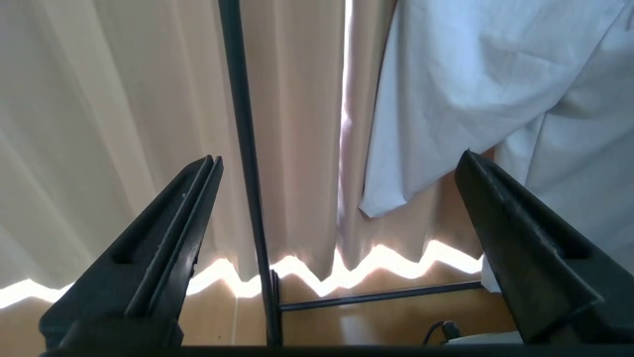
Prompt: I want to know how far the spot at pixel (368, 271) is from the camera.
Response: Roughly 35.7 inches

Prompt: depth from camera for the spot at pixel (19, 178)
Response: Roughly 25.6 inches

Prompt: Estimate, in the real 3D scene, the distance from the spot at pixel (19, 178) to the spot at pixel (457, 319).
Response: Roughly 39.9 inches

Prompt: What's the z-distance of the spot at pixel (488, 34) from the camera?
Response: Roughly 16.6 inches

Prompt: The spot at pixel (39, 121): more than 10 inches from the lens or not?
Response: Yes

